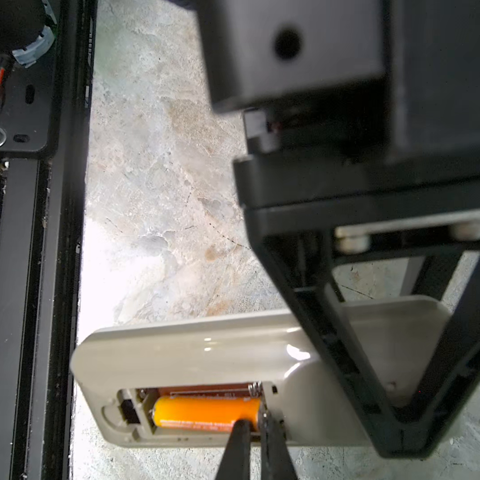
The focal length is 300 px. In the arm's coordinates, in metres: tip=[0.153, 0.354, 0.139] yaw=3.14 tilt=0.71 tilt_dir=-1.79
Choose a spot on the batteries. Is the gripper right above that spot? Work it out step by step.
Batteries: at (201, 413)
Going straight down, the gripper lands at: (249, 435)
Offset right in the picture: about -0.015 m
Offset up in the picture: about 0.004 m
Picture right, in the arm's axes = (cos(yaw), sin(yaw)) = (cos(3.14), sin(3.14)) = (-1.000, 0.002)
Picture up, in the arm's axes = (-sin(yaw), cos(yaw)) = (-0.002, -1.000)
Move = offset right * picture right + offset up * picture up = -0.015 * (-1.000, 0.002) + 0.004 * (-0.002, -1.000) = (0.015, -0.004) m
Target = tip + move = (0.153, 0.354) + (0.015, -0.004) = (0.168, 0.350) m
Length of the move = sqrt(0.015^2 + (-0.004)^2) = 0.016 m
Lined up (within 0.02 m)? 0.016 < 0.02, so yes
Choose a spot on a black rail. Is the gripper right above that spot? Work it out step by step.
Black rail: at (16, 325)
Going straight down, the gripper lands at: (249, 435)
Offset right in the picture: about -0.138 m
Offset up in the picture: about 0.037 m
Picture right, in the arm's axes = (cos(yaw), sin(yaw)) = (cos(3.14), sin(3.14)) = (-1.000, 0.002)
Picture up, in the arm's axes = (-sin(yaw), cos(yaw)) = (-0.002, -1.000)
Move = offset right * picture right + offset up * picture up = -0.138 * (-1.000, 0.002) + 0.037 * (-0.002, -1.000) = (0.138, -0.037) m
Target = tip + move = (0.153, 0.354) + (0.138, -0.037) = (0.291, 0.317) m
Length of the move = sqrt(0.138^2 + (-0.037)^2) = 0.143 m
Lined up (within 0.02 m)? 0.143 >= 0.02, so no
